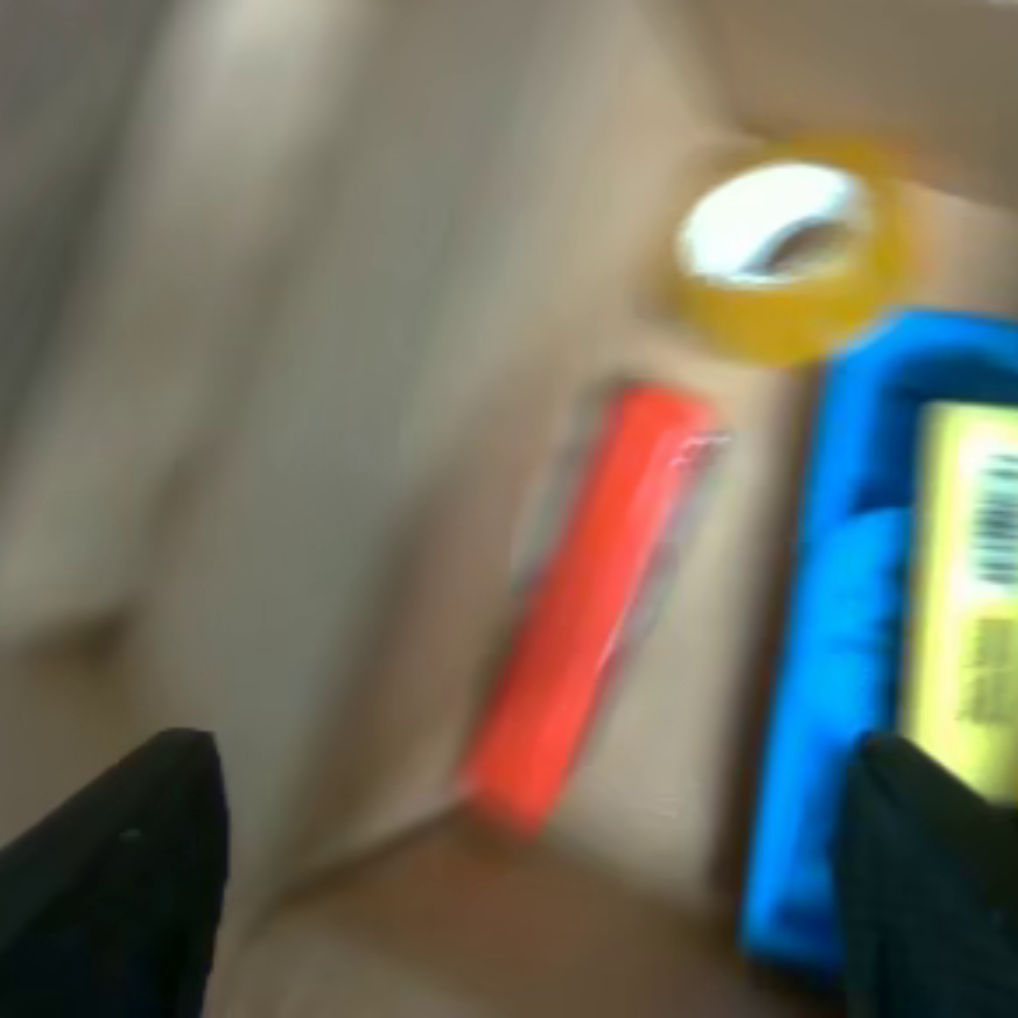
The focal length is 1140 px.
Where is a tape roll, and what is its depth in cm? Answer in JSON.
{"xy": [795, 232], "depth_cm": 25.4}
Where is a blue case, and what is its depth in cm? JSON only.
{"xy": [935, 355], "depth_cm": 25.8}
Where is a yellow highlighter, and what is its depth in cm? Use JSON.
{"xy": [995, 481], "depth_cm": 22.2}
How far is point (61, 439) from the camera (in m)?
0.298
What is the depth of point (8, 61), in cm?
37.6
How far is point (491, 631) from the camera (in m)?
0.257
